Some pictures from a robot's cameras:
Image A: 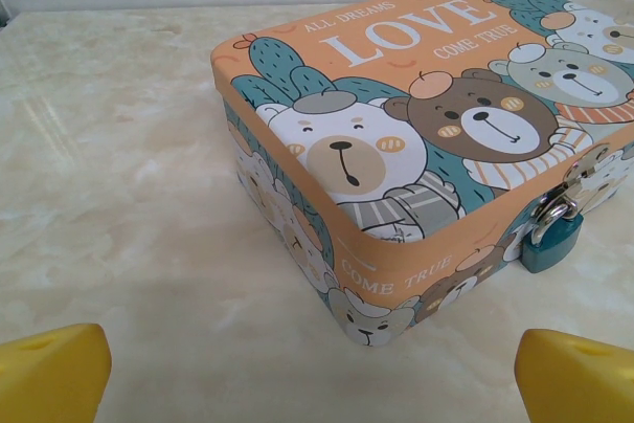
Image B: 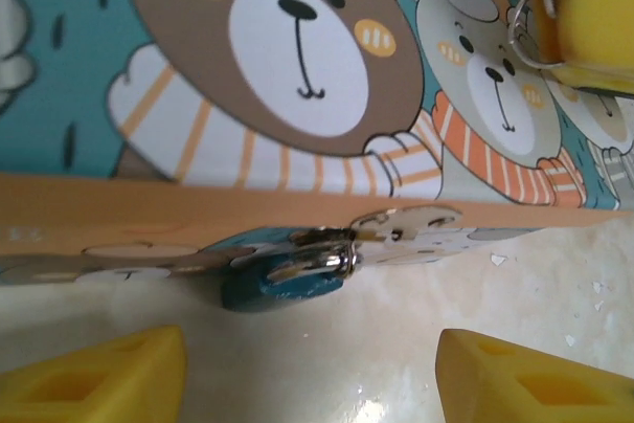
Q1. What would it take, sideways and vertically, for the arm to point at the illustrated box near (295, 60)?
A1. left 0.2 cm, then up 6.4 cm

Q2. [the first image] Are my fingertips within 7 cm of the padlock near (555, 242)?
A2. no

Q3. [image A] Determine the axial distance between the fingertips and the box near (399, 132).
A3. 6.2 cm

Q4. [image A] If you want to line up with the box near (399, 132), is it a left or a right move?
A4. right

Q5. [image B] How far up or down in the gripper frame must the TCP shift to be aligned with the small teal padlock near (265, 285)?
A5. up 1.2 cm

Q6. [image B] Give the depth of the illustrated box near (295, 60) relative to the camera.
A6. 5.7 cm

